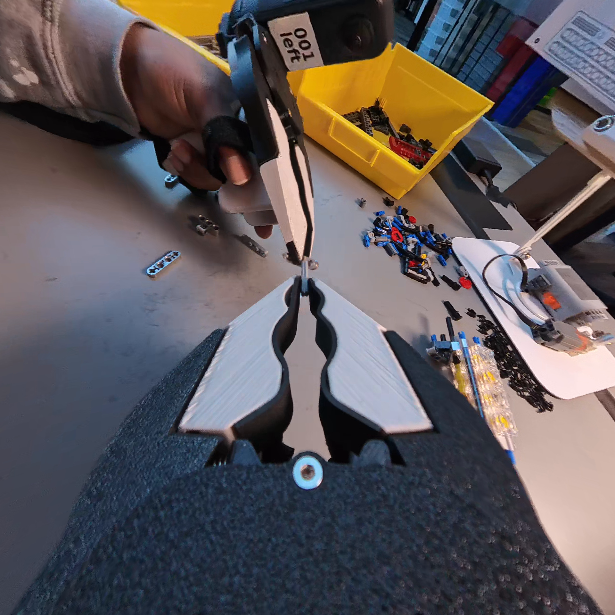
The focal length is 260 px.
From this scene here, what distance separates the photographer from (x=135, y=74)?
18.0cm

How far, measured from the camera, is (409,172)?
33.1 centimetres

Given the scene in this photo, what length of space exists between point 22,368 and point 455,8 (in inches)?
261.65

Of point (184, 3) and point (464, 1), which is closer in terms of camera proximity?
point (184, 3)

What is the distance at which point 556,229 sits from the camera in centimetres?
201.2

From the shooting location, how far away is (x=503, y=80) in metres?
3.825

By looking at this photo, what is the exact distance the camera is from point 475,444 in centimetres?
6.1

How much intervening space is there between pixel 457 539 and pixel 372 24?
0.837 feet

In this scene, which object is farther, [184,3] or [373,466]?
[184,3]

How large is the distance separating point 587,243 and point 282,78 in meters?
3.417

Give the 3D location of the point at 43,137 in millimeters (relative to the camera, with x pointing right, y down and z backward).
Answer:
(-246, -158, -241)

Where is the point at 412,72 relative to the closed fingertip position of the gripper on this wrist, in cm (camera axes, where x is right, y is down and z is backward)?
(19.8, -43.0, -33.5)

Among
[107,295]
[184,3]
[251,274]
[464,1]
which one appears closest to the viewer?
[107,295]

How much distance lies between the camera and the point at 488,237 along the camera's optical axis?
1.335 ft

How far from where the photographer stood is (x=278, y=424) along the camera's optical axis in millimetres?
72

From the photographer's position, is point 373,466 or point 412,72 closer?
point 373,466

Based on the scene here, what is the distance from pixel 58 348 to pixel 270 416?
168 mm

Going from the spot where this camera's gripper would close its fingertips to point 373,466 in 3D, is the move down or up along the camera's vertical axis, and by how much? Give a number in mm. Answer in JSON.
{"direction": "down", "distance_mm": 47}

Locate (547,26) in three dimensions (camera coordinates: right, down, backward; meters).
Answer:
(0.223, -0.261, -0.240)

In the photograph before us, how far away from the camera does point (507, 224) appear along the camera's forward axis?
0.454m

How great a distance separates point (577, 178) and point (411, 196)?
2.358 metres

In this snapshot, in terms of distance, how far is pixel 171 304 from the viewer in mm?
194

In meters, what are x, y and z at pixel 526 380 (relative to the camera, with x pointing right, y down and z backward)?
(0.223, 0.074, -0.263)

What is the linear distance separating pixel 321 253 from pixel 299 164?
94 millimetres

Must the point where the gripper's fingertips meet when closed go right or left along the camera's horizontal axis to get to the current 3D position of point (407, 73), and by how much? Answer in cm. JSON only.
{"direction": "right", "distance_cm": 19.1}

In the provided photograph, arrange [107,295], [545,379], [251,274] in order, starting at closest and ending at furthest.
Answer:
[107,295]
[251,274]
[545,379]

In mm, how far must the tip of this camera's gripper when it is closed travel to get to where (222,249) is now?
122
